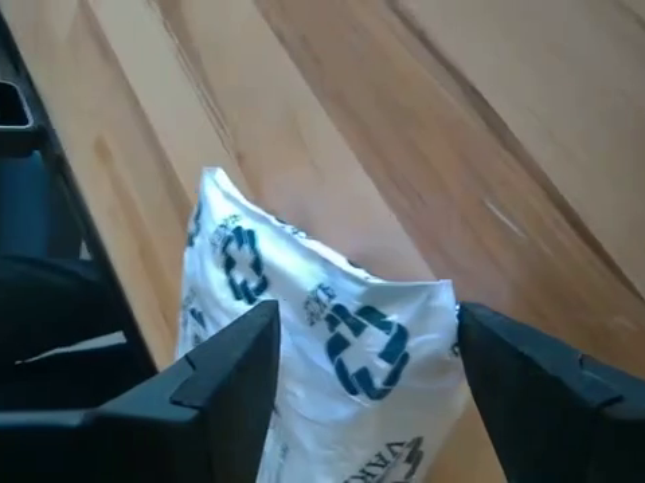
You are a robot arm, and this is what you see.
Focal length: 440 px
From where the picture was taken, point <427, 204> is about 5.4 in away.
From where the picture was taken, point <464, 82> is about 4.9 in away.
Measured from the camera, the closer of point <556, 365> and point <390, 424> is point <556, 365>.
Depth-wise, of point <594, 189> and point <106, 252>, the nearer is point <594, 189>.
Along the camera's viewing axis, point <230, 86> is 7.4 in out.
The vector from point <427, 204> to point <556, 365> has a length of 2.9 in.
